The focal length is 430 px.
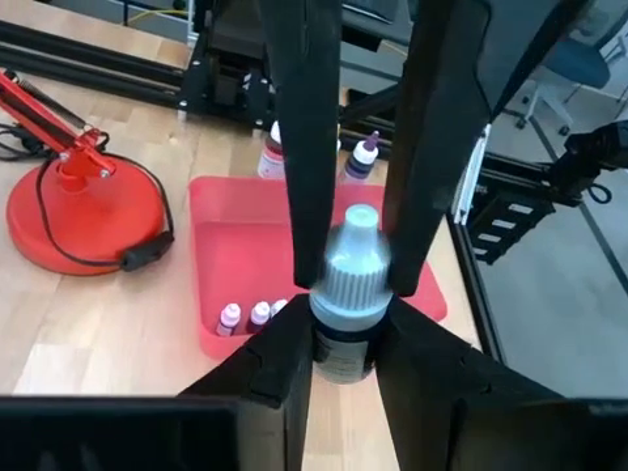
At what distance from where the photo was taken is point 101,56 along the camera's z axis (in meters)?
0.59

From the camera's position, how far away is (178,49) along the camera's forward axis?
0.68 m

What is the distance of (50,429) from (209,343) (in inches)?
13.80

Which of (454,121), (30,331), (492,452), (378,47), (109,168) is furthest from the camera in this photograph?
(378,47)

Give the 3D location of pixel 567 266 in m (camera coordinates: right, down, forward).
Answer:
(1.225, 0.149, 2.055)

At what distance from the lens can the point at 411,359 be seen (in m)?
0.07

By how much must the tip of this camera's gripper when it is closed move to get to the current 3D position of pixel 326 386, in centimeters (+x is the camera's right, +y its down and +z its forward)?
(0.4, 13.0, 31.0)

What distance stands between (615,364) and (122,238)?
203.1cm

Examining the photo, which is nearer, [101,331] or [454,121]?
[454,121]

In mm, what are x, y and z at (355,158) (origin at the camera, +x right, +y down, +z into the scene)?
(50, -94, 523)

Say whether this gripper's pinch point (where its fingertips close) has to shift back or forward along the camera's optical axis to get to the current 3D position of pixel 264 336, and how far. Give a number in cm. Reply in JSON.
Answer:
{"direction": "back", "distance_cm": 3.2}

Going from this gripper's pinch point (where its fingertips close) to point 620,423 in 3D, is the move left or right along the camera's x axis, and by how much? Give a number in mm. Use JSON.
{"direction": "right", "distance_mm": 17}

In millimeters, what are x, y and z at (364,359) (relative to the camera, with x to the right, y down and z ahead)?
(12, 28, 97)

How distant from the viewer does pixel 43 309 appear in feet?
1.24

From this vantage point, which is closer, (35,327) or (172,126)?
(35,327)

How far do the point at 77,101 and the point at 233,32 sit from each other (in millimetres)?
232

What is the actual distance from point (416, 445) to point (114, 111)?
1.958 feet

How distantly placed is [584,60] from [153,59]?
2.74 metres

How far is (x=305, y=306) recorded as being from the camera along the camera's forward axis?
9.4 centimetres

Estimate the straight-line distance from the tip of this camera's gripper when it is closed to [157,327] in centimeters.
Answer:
34.0

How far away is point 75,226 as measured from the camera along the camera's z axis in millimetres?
404

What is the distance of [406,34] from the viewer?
2.811 ft

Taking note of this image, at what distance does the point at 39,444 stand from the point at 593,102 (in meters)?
3.84

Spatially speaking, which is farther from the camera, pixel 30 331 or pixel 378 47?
pixel 378 47

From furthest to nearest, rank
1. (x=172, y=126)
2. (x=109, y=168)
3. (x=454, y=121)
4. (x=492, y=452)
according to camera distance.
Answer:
1. (x=172, y=126)
2. (x=109, y=168)
3. (x=454, y=121)
4. (x=492, y=452)

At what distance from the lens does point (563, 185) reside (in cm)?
74.6

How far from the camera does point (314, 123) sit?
74mm
